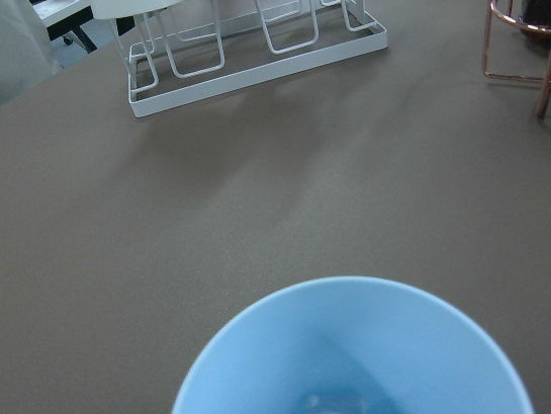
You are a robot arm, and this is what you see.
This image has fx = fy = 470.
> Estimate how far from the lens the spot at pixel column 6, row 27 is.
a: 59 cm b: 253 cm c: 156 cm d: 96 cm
d
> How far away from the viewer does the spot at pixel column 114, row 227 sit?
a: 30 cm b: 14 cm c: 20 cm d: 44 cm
a
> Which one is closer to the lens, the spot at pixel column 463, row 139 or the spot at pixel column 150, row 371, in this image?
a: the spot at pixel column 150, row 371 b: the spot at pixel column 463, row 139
a
